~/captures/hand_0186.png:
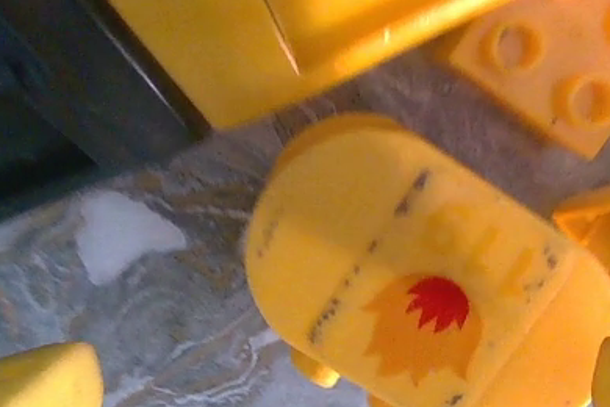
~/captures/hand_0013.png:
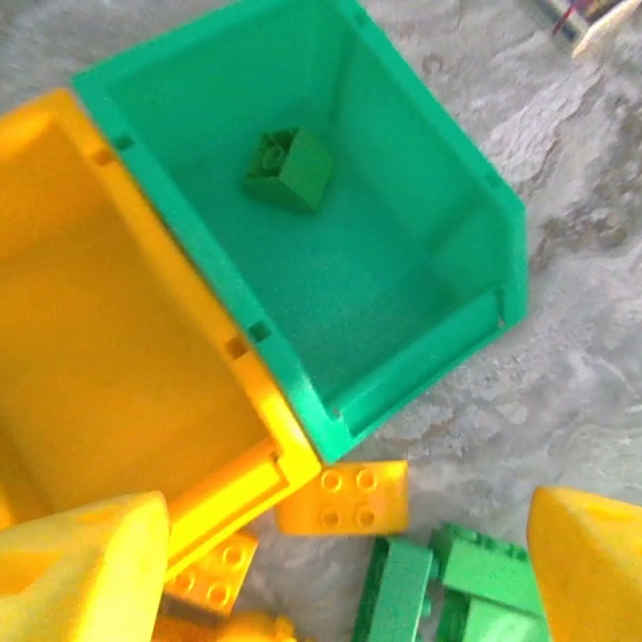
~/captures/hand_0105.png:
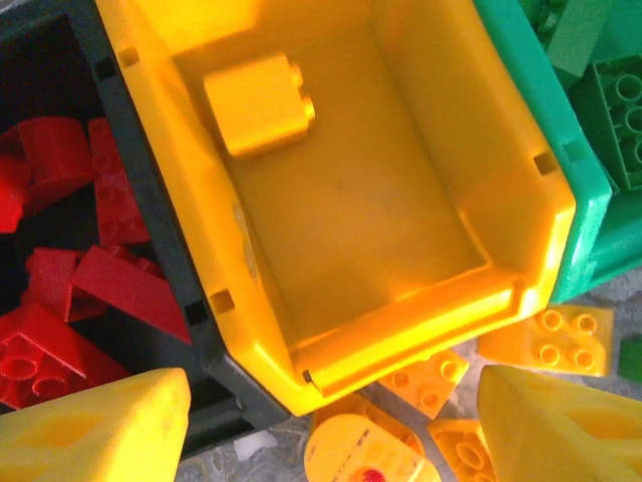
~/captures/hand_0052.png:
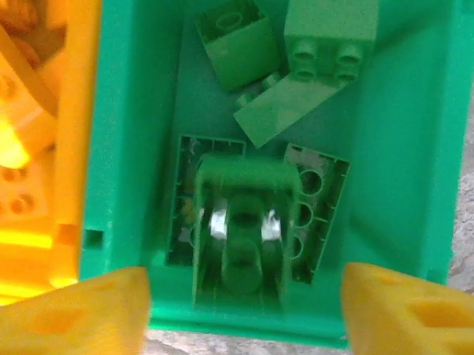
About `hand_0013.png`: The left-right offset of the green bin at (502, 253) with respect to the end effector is seven centimetres right.
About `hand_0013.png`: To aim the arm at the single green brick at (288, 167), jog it three centimetres left and three centimetres up.
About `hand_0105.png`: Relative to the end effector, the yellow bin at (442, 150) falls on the right.
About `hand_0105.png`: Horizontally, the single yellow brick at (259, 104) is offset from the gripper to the left.
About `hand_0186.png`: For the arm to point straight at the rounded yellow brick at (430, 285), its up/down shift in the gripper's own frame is one centimetre up.
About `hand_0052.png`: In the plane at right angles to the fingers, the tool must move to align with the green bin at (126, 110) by four centimetres left and three centimetres up.
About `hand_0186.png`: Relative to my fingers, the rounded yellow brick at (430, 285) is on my right.
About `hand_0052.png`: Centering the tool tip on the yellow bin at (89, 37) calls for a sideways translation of five centimetres left.
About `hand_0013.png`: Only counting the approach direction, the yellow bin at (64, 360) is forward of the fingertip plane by fifteen centimetres.
